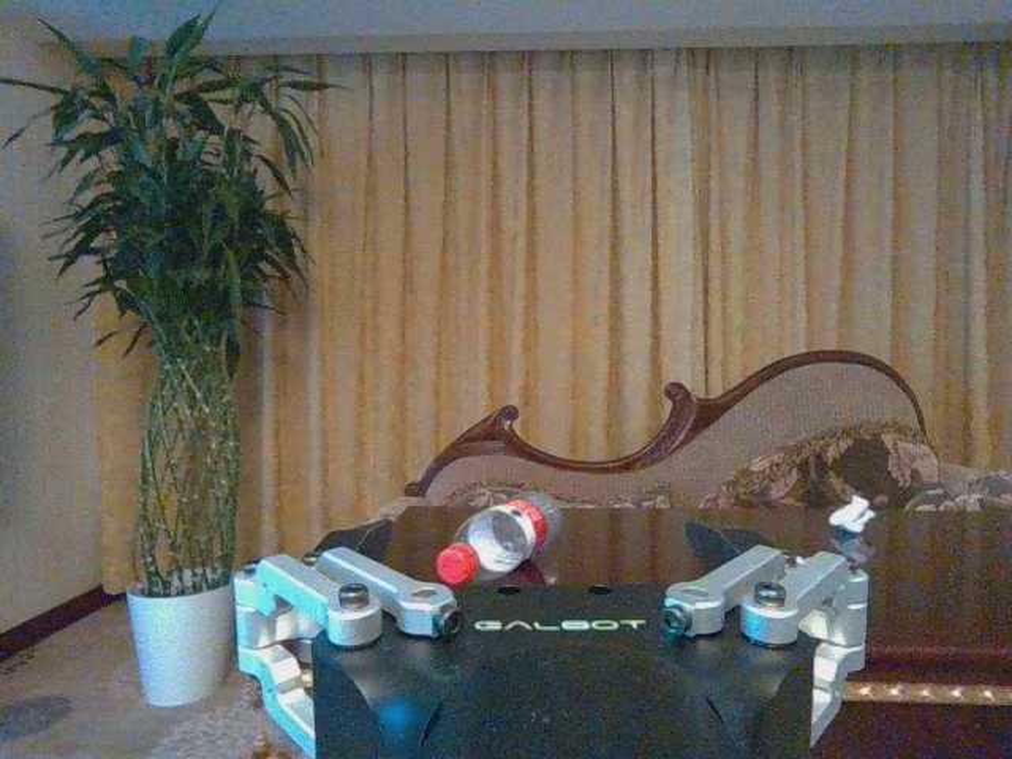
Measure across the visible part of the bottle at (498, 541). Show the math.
True span ≈ 6.4 cm
Edge pixels: (479, 513), (515, 567)
Span in pixels = √((515 − 479)² + (567 − 513)²) = 65 px
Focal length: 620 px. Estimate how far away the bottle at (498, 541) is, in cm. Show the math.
Distance from the camera = focal length × true span ÷ span in pixels = 620 × 6.4 ÷ 65 = 61.0 cm
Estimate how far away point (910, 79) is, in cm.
254.6
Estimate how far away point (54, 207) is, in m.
2.401
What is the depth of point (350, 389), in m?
2.645
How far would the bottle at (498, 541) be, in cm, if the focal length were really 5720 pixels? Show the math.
Distance from the camera = focal length × true span ÷ span in pixels = 5720 × 6.4 ÷ 65 = 563.2 cm
